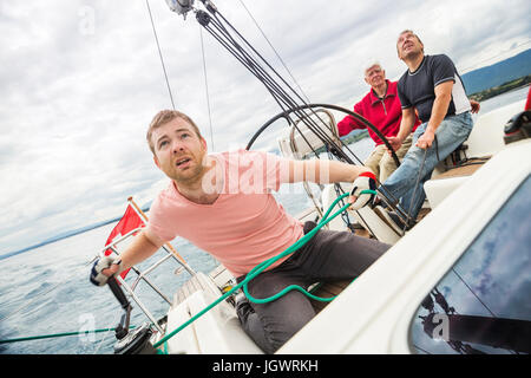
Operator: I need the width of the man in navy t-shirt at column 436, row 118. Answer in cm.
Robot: The man in navy t-shirt at column 436, row 118 is approximately 41.0 centimetres in width.
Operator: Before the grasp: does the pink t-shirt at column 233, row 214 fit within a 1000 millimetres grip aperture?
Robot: Yep
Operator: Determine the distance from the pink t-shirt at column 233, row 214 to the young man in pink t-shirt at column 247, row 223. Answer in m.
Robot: The distance separating the pink t-shirt at column 233, row 214 and the young man in pink t-shirt at column 247, row 223 is roughly 0.064 metres.
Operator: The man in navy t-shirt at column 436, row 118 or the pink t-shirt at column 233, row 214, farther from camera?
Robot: Of the man in navy t-shirt at column 436, row 118 and the pink t-shirt at column 233, row 214, the one with the larger depth is the man in navy t-shirt.
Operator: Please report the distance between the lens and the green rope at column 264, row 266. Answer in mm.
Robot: Along the camera's viewing axis, the green rope at column 264, row 266 is 890 millimetres out.
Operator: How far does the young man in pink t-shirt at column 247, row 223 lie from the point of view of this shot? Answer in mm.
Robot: In camera coordinates, the young man in pink t-shirt at column 247, row 223 has a depth of 1084 millimetres.
